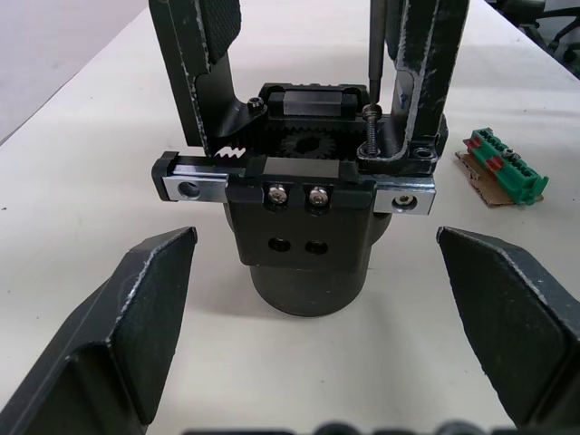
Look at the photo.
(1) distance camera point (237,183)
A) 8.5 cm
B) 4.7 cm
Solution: A)
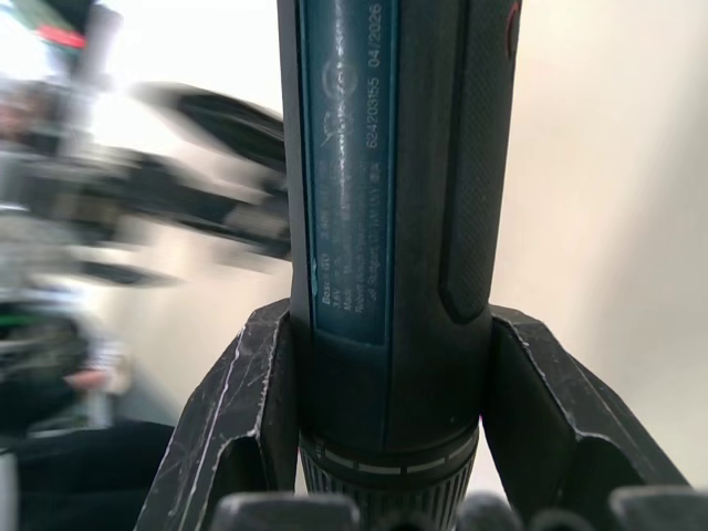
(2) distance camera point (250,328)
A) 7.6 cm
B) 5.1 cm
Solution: A)
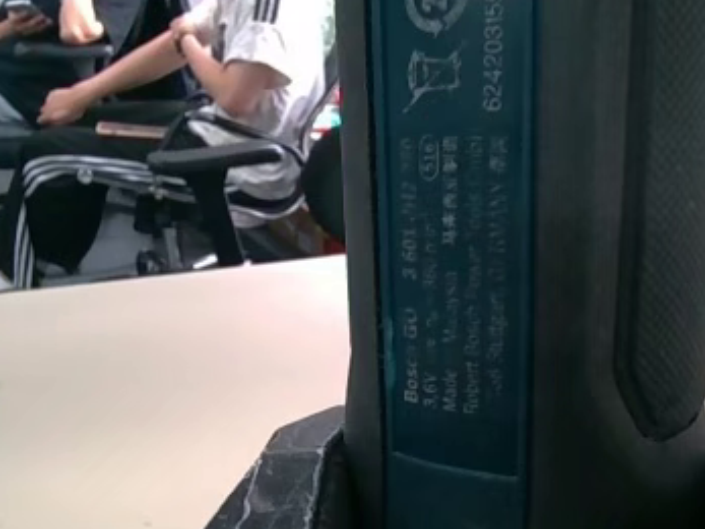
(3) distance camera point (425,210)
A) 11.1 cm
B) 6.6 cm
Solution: B)
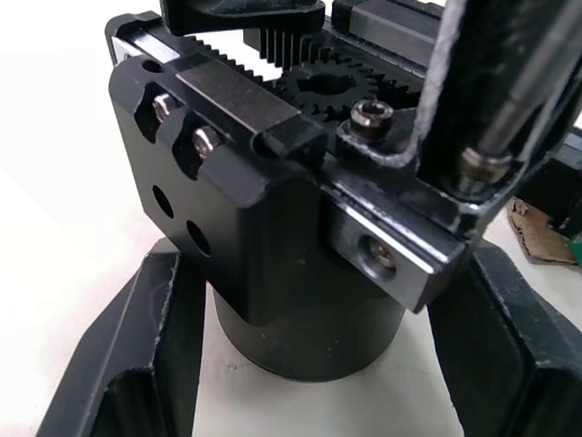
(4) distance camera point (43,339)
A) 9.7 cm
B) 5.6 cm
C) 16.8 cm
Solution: A)
